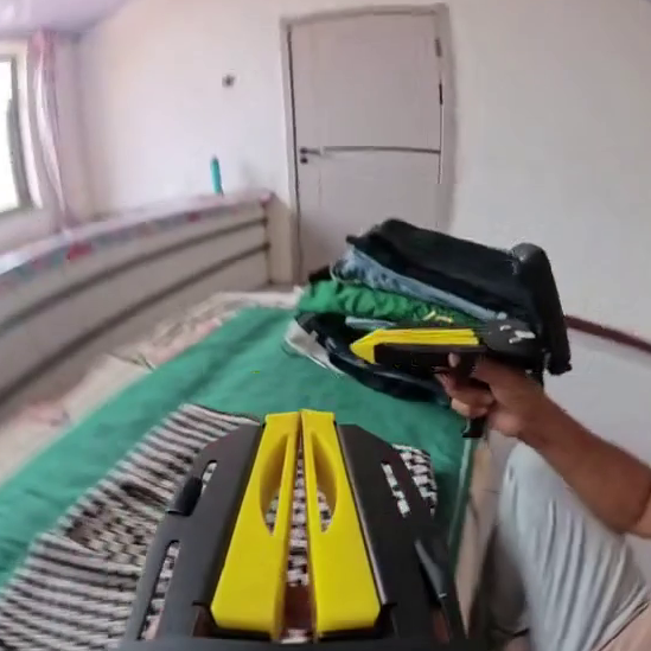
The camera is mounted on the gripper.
[request] From where the camera sits, does the spot at (397,400) lie nearer than the spot at (404,150)? Write 1 for yes and 0 for no.
[reply] 1
[request] Depth to the spot at (546,525), please. I need it in centimeters.
[reply] 40 centimeters
[request] Say how much deeper the spot at (168,260) sits than the spot at (270,307). I need it in centimeters.
[reply] 67 centimeters
[request] Estimate the camera's range to the spot at (435,217). I need it in centimeters.
[reply] 282 centimeters
[request] Is it more than 30 centimeters from the camera to the spot at (104,471)? Write 1 for yes and 0 for no.
[reply] 1
[request] how far is it the spot at (546,525) to the spot at (270,307)
I need it in centimeters.
[reply] 121 centimeters
